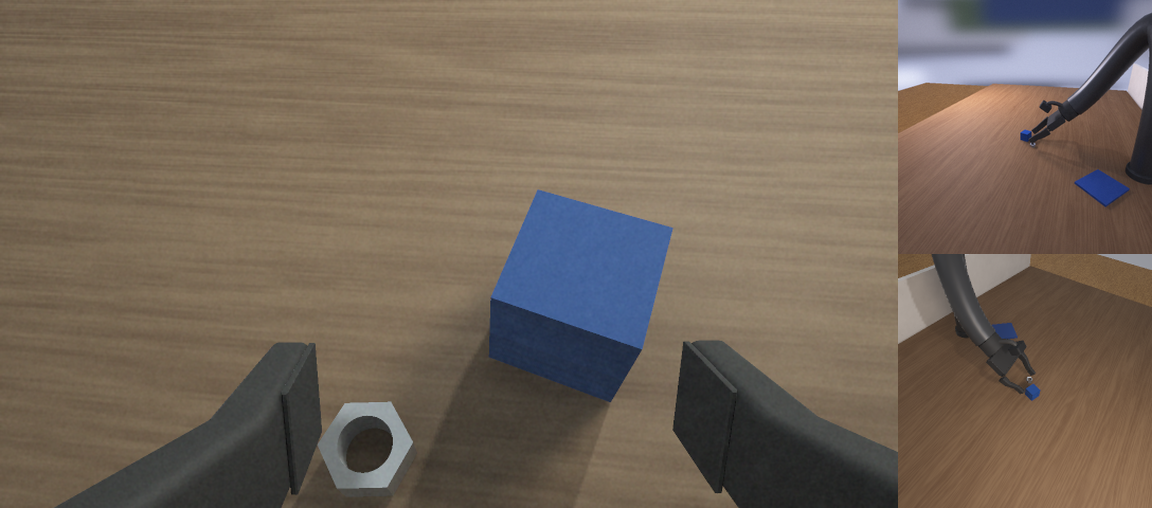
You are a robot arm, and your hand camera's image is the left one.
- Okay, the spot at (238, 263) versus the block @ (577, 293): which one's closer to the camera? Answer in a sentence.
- The block @ (577, 293) is closer to the camera.
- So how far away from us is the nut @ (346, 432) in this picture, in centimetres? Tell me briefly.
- Depth: 13.2 cm.
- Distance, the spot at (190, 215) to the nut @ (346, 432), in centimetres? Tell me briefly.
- Close to 9.5 cm.
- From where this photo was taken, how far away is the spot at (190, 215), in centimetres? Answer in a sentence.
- The camera is 18.0 cm from the spot at (190, 215).
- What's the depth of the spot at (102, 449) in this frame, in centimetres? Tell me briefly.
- 13.9 cm or so.
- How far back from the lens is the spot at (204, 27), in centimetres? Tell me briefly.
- 23.8 cm or so.
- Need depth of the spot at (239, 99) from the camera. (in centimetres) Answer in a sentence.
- The camera is 21.1 cm from the spot at (239, 99).
